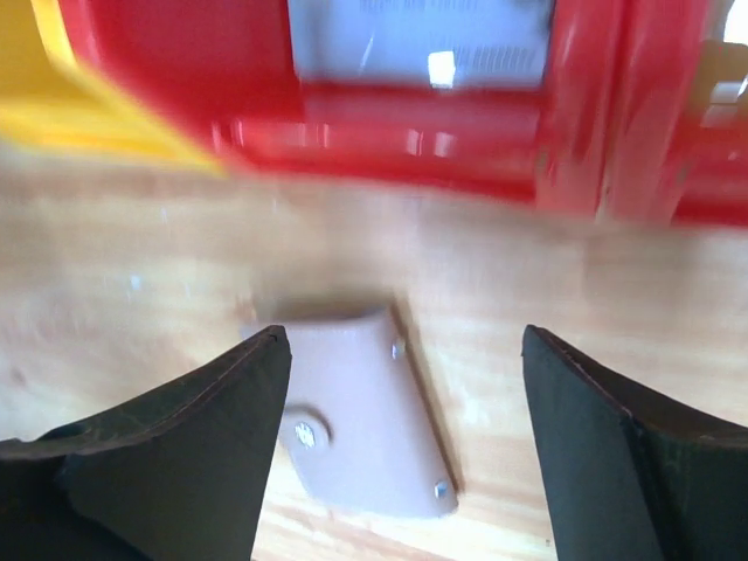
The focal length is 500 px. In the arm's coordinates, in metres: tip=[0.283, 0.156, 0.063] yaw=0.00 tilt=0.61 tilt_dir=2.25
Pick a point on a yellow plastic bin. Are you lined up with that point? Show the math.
Yellow plastic bin: at (2, 76)
Spot straight below the gripper: (445, 274)
Gap right in the image ≈ -0.174 m
Gap up in the image ≈ 0.072 m
Image right, in the arm's axes = (cos(yaw), sin(yaw)) = (cos(0.00), sin(0.00)) = (1.000, 0.000)
Image up, in the arm's axes = (-sin(yaw), cos(yaw)) = (0.000, 1.000)
Move = gap right × image right + gap up × image up = -0.174 × (1.000, 0.000) + 0.072 × (0.000, 1.000) = (-0.174, 0.072) m
New position = tip + move = (0.283, 0.156) + (-0.174, 0.072) = (0.109, 0.228) m
Distance to move = √((-0.174)² + 0.072²) = 0.188 m
Lined up (within 0.02 m)? 0.188 ≥ 0.02, so no
